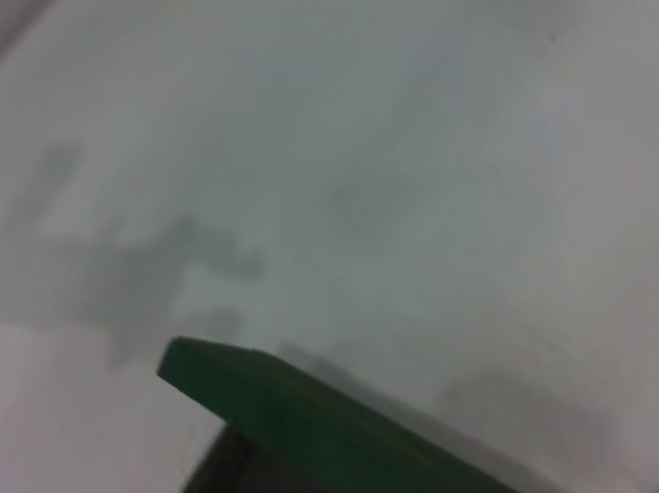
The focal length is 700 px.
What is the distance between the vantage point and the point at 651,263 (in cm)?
31.4

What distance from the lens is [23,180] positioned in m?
0.559

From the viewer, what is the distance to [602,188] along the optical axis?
344mm

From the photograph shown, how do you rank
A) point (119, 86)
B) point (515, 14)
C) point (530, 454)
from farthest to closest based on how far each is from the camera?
point (119, 86)
point (515, 14)
point (530, 454)

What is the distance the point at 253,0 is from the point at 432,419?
0.356 m

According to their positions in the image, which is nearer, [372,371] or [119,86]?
[372,371]

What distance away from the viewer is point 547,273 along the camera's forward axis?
13.09 inches

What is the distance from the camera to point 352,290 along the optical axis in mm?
374

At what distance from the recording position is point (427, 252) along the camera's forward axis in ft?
1.205

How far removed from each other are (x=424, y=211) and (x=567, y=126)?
0.087 meters

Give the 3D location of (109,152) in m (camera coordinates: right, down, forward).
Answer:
(-0.166, -0.071, 0.530)

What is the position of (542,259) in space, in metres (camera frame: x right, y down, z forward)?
(0.103, 0.006, 0.337)

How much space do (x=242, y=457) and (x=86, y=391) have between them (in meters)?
0.131

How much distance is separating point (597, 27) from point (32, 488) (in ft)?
1.341

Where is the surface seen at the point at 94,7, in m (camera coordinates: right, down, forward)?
(-0.211, -0.215, 0.634)

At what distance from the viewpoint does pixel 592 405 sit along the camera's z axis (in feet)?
0.960

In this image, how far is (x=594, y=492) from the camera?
10.86 inches

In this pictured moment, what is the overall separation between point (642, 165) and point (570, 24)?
11.1cm

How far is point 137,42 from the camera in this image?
57.5cm

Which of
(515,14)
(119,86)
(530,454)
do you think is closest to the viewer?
(530,454)

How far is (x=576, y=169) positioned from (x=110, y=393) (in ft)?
0.935

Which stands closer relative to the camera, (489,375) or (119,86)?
(489,375)

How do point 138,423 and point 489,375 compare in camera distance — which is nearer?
point 489,375
